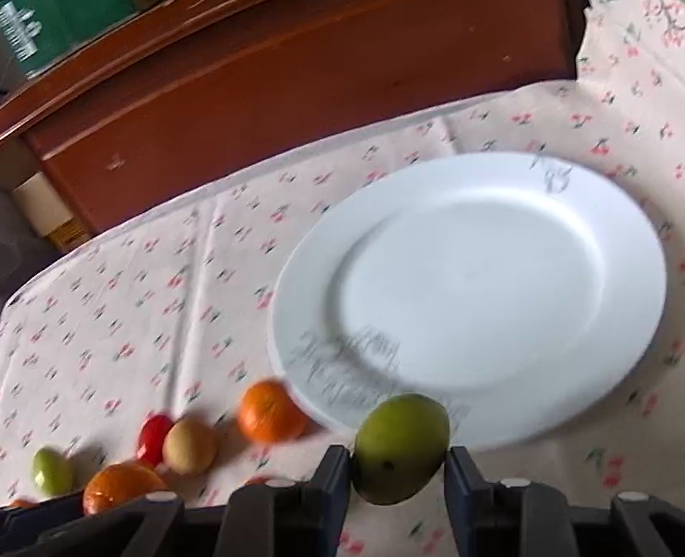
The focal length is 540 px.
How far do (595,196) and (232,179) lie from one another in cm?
28.2

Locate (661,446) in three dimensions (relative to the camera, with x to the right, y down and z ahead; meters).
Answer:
(0.127, 0.065, 0.182)

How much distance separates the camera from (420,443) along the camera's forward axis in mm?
134

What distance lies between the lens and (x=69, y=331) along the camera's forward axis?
15.77 inches

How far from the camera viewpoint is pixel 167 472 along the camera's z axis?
0.268 meters

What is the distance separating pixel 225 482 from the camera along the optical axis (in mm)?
251

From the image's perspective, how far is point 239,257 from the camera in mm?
374

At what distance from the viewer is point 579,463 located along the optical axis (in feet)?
0.634

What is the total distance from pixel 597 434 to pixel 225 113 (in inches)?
13.33

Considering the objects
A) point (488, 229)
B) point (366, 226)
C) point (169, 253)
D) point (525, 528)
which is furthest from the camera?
point (169, 253)

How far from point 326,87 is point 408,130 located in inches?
2.80

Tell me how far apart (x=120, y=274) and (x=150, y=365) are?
125 mm

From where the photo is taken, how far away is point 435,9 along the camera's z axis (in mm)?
352

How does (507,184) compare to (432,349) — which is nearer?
(432,349)

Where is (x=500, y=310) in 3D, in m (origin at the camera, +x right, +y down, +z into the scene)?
(0.077, 0.015, 0.257)

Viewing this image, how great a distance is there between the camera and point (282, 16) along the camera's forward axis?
0.349 metres

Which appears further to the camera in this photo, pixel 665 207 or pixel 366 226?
pixel 366 226

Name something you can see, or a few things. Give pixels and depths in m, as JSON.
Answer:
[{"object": "green mango", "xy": [402, 448], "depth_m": 0.133}]
